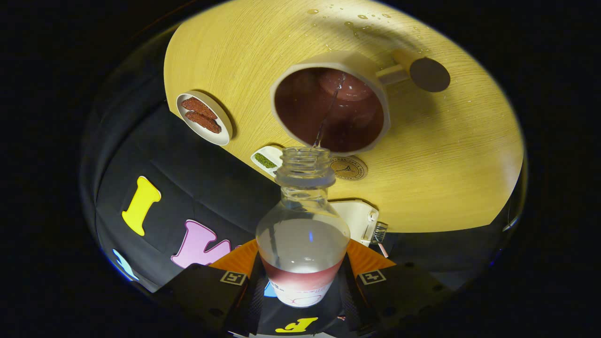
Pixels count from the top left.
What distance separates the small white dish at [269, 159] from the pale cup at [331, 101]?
10.5 inches
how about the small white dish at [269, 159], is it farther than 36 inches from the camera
no
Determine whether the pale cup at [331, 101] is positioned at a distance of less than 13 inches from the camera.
yes
